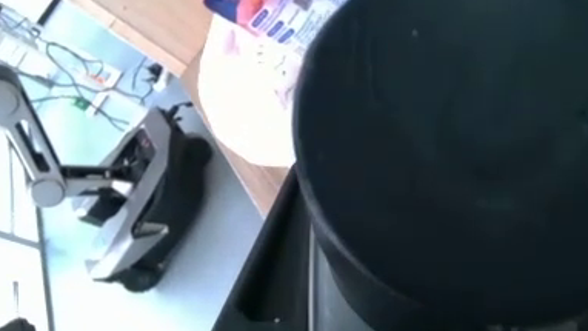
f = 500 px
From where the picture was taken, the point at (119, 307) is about 2.11 m away.
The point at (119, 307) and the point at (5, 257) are 1.24 m apart.
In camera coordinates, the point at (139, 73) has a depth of 2.92 m.
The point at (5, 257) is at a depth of 2.98 m.
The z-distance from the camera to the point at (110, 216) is 2.04 m.
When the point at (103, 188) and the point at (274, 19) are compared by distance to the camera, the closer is the point at (274, 19).
